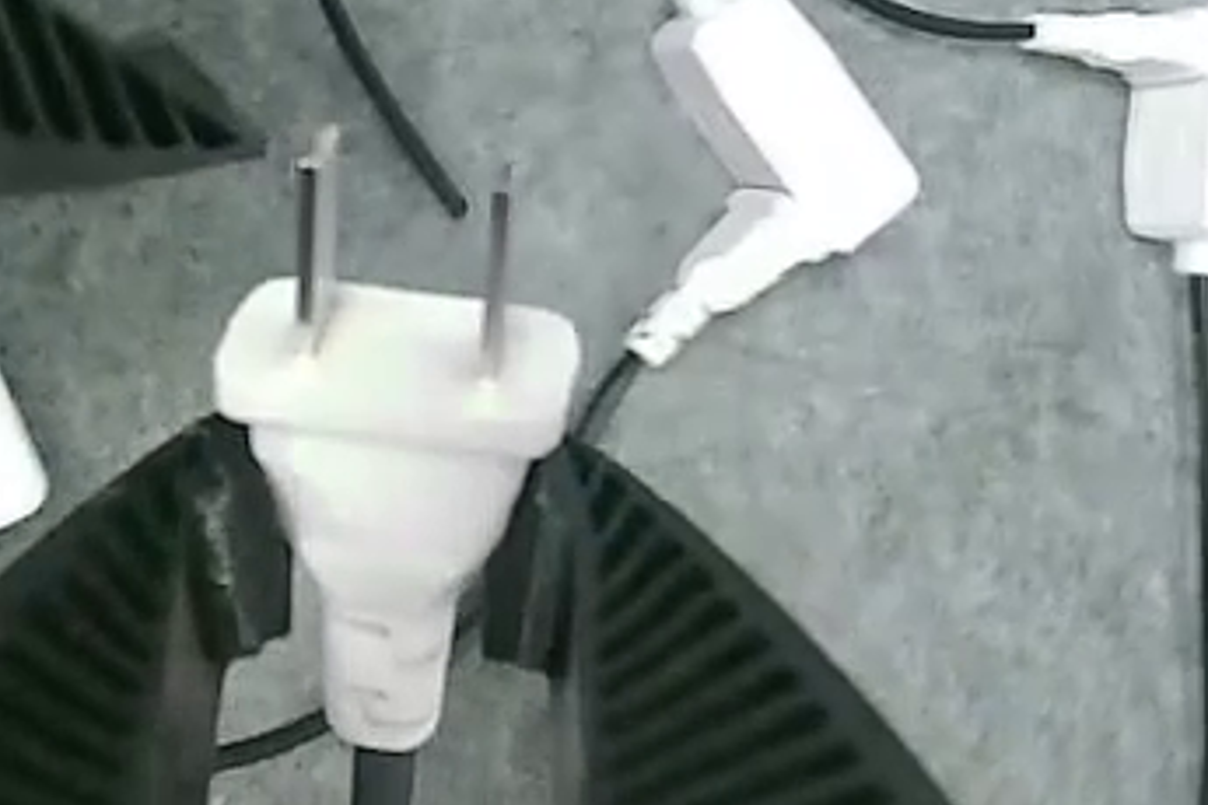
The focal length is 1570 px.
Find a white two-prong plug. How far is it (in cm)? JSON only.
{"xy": [404, 411], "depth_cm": 12.7}
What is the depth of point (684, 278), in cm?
28.8
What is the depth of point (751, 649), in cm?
10.4
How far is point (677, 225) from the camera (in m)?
0.294
